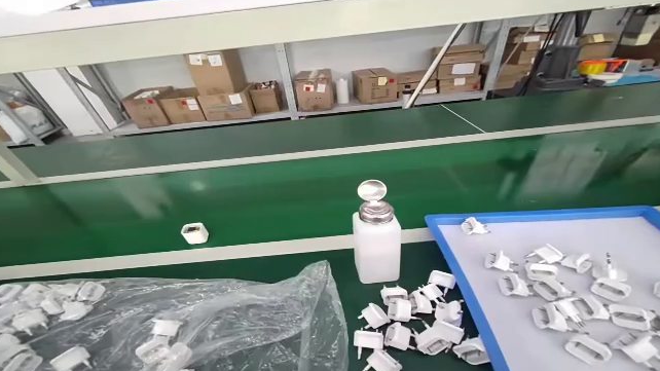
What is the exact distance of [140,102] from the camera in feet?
10.345

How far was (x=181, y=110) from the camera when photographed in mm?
3090

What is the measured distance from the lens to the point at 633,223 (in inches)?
20.25

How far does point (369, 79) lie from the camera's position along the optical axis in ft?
10.650

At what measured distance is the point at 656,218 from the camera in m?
0.515

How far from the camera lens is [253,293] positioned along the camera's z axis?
0.388 m

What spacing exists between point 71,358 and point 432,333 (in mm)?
444

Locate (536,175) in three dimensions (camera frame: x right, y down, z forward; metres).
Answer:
(1.180, -0.067, 1.902)

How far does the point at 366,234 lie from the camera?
0.399 m

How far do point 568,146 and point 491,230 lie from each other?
1.475 meters

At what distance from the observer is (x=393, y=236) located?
1.300ft

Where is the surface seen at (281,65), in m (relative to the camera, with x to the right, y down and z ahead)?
(-0.453, -1.454, 3.050)

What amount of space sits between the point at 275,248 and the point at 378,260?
0.184 m

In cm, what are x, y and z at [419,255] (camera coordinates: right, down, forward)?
(17.9, 19.0, 64.6)

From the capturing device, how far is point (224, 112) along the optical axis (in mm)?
3114
